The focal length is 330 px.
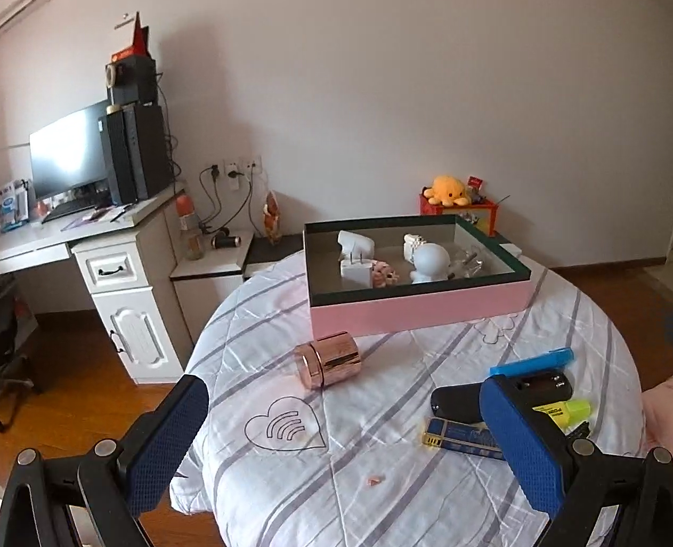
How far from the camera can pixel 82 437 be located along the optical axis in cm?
90.0

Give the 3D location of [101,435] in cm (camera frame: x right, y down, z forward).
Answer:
(-93.2, 63.0, 93.0)

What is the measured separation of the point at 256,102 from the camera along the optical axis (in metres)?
1.246

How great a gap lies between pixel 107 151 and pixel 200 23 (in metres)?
0.699

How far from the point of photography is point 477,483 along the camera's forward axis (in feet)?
0.625

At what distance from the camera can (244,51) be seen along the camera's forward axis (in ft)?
3.722

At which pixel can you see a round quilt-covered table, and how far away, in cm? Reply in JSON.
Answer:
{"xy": [349, 492], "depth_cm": 19.8}

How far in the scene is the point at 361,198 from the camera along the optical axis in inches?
58.87

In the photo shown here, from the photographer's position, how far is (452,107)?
4.370 feet

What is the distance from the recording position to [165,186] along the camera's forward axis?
3.966 ft

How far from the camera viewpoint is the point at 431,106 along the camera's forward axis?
1324 millimetres

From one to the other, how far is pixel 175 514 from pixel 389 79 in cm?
183.4

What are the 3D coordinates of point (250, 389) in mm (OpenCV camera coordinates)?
(-83, 111, 294)

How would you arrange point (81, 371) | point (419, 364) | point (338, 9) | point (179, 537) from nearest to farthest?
point (419, 364) < point (179, 537) < point (338, 9) < point (81, 371)

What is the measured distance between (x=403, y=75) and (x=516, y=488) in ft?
4.932

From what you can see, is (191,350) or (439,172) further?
(439,172)

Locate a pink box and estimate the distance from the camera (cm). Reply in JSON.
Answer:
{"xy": [419, 305], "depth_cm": 35.9}

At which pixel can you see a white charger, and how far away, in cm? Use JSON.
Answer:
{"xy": [356, 271], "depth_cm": 40.6}

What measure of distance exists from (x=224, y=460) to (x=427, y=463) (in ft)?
0.535

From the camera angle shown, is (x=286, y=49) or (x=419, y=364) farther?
(x=286, y=49)

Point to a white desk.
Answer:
(56,241)

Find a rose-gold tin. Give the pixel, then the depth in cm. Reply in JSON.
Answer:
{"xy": [329, 368], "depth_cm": 28.4}

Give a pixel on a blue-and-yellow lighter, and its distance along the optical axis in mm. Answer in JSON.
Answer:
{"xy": [461, 436], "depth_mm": 223}
